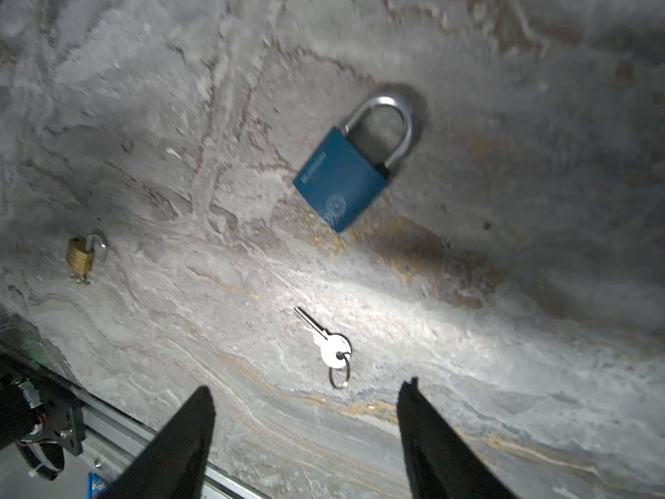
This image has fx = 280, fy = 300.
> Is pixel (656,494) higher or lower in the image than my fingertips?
lower
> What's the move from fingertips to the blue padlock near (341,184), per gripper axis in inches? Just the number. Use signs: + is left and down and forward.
-0.7, -2.0, +2.8
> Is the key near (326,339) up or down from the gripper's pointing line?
down
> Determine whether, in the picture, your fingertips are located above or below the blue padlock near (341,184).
below
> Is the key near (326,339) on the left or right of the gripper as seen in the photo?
right
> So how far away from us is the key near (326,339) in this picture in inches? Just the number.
6.7
